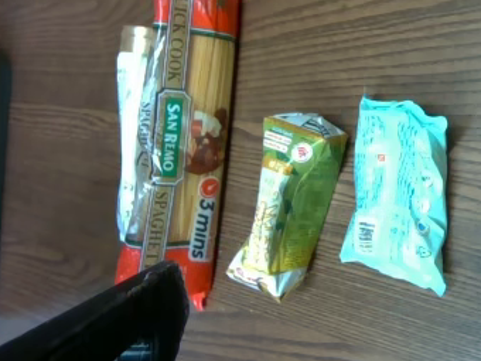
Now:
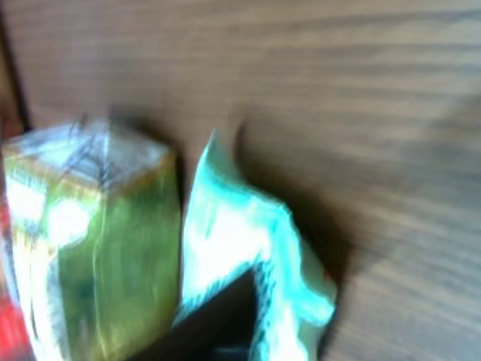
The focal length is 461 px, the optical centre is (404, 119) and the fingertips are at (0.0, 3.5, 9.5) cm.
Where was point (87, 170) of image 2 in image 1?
[314, 129]
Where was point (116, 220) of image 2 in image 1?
[325, 155]
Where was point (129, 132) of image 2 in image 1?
[326, 120]
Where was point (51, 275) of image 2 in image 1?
[281, 186]
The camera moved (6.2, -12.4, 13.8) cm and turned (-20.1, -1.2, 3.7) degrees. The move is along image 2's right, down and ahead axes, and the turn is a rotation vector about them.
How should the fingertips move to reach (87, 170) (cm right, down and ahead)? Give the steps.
In image 1: (314, 129)
Lens distortion: small
Corrected for the turn = (314, 129) rotated by (20.1, 1.2, -3.7) degrees = (315, -32)
Shift in x = 315 - 87 = 228 px
Pixels from centre = 315 - 404 = -89 px
Depth = (focal length * move right - pixels from centre * move ahead) / shift = (461 * 6.2 - (-89) * 13.8) / 228 = (2858.2 - (-1228.2)) / 228 = 4086.4 / 228 = 17.9 cm
Right of the camera ~ -12.5 cm
Down from the camera ~ 2.0 cm
From the fingertips = (right, down, depth) - fingertips = (-12.5, 2.0, 17.9) - (0.0, 3.5, 9.5) = (-12.5, -1.5, 8.4) cm
If I closed now, would that point be between the fingertips? no
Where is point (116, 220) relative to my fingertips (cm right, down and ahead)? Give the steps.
In image 1: (325, 155)
Lens distortion: small
Corrected for the turn = (325, 155) rotated by (20.1, 1.2, -3.7) degrees = (330, -5)
Shift in y = -5 - 220 = -225 px
Pixels from centre = -5 - 119 = -124 px
Depth = (focal length * move down - pixels from centre * move ahead) / shift = (461 * (-12.4) - (-124) * 13.8) / (-225) = (-5716.4 - (-1711.2)) / (-225) = -4005.2 / (-225) = 17.8 cm
Right of the camera ~ -11.3 cm
Down from the camera ~ 3.9 cm
From the fingertips = (right, down, depth) - fingertips = (-11.3, 3.9, 17.8) - (0.0, 3.5, 9.5) = (-11.3, 0.4, 8.3) cm
If I closed now, would that point be between the fingertips? no
